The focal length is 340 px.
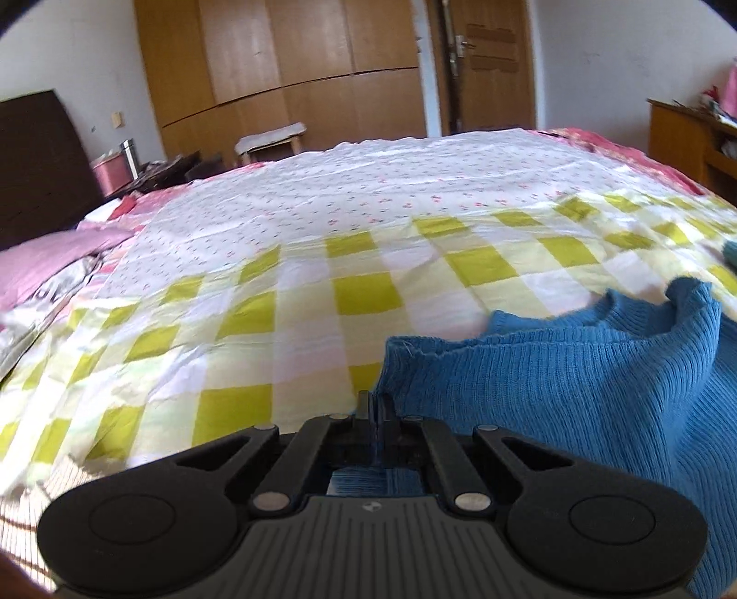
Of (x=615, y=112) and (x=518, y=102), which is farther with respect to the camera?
(x=518, y=102)

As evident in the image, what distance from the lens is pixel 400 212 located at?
18.45 inches

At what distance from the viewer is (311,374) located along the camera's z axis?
0.239 m

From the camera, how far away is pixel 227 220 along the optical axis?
23.46 inches

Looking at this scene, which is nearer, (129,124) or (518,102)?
(129,124)

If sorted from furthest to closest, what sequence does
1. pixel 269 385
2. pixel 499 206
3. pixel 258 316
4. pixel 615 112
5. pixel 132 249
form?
1. pixel 615 112
2. pixel 132 249
3. pixel 499 206
4. pixel 258 316
5. pixel 269 385

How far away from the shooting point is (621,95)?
1.441 metres

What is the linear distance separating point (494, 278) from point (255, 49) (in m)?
2.102

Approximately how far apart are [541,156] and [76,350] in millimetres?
934

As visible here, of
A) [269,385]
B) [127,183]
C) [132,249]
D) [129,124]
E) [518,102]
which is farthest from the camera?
[518,102]

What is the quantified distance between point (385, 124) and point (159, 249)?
1.807 m

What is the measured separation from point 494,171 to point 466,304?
17.94 inches

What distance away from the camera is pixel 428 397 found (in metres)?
0.183

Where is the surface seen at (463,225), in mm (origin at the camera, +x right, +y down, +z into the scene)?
(112, -116, 401)

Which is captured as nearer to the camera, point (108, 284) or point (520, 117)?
point (108, 284)

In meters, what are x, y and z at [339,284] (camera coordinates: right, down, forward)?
(-0.030, -0.033, 0.324)

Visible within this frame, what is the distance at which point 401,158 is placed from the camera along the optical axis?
2.436ft

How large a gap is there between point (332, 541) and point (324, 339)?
0.725 feet

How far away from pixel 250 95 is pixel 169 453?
2133 millimetres

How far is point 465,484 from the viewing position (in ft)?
0.214

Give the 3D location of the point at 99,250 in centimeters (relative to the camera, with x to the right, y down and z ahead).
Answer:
(-62.4, -15.8, 59.3)

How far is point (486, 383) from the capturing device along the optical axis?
0.610 feet

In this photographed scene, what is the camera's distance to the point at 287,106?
5.697 feet
